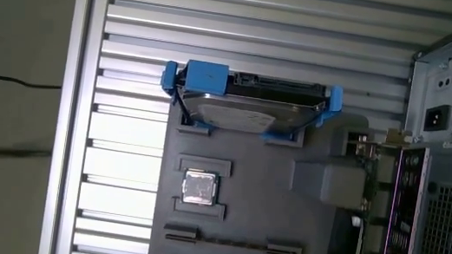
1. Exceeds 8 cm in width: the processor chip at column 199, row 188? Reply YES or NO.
NO
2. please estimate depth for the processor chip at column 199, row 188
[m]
0.359
